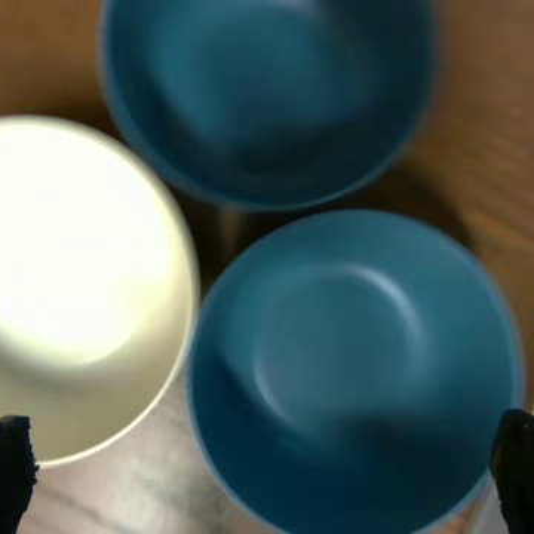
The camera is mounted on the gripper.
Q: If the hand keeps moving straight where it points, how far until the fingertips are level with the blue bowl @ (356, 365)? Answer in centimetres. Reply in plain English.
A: Roughly 17.4 cm.
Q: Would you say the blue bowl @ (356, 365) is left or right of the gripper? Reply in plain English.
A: Right, judging by the image.
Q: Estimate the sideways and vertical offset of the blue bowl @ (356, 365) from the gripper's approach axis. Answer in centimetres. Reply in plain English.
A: You'd move 6.6 cm to the right and 11.6 cm down.
